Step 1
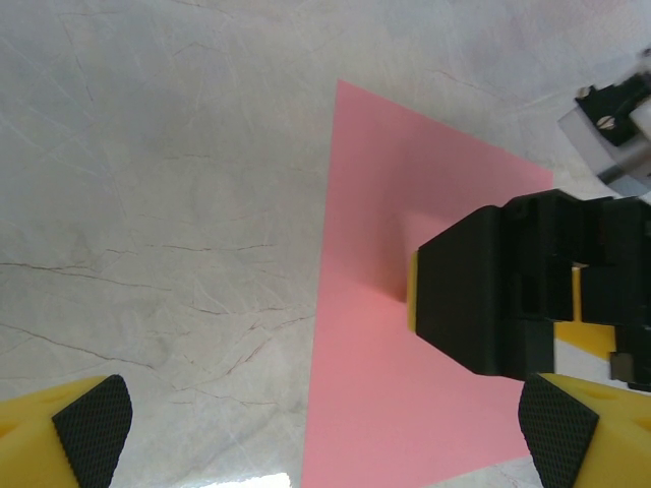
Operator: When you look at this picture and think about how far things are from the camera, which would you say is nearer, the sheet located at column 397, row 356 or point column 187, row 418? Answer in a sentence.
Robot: Point column 187, row 418 is the nearer one.
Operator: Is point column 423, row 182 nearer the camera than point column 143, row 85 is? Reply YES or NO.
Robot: NO
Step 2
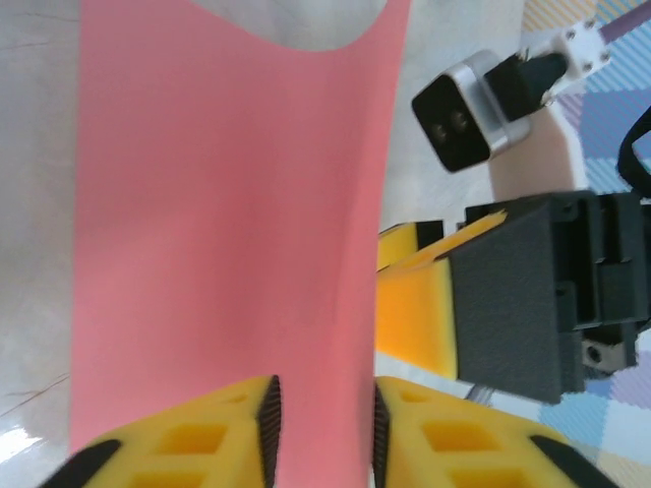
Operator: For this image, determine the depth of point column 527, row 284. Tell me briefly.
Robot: Depth: 12 cm.
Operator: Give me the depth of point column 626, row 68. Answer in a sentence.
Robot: It's about 48 cm away.
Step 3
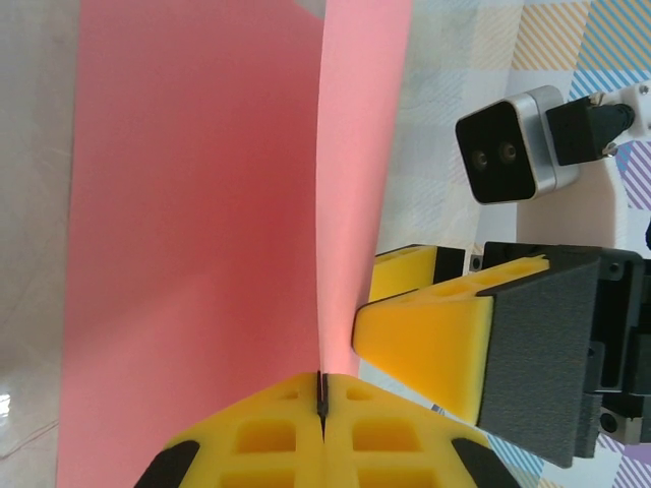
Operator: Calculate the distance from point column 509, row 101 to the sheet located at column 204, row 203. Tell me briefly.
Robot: About 12 cm.
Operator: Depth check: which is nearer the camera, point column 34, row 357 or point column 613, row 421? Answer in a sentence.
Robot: It looks like point column 34, row 357 is nearer.
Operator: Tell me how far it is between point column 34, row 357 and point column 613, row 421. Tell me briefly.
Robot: approx 17 cm
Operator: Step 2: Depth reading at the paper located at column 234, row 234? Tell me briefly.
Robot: Roughly 16 cm.
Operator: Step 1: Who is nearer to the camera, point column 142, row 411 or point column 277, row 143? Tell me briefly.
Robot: Point column 142, row 411, I think.
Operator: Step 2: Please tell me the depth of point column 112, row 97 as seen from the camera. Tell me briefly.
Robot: About 12 cm from the camera.
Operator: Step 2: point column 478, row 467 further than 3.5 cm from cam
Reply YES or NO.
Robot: YES
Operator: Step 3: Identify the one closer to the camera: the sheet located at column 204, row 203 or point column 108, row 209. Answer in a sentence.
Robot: Pretty sure it's point column 108, row 209.
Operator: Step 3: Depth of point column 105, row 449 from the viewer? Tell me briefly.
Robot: Close to 10 cm.
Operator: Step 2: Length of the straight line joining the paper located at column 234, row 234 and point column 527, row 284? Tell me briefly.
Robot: 10 cm or so.
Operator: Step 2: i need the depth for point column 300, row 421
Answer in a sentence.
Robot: The depth is 18 cm.
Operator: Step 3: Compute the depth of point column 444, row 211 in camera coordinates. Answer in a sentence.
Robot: I'd say 38 cm.
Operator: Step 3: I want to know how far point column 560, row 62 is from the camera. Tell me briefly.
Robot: 52 cm or so.
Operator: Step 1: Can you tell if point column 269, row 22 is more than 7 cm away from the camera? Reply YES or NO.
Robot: YES
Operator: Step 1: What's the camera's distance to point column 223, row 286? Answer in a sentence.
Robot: It's roughly 15 cm from the lens.
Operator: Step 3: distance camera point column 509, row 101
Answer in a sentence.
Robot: Point column 509, row 101 sits about 15 cm away.
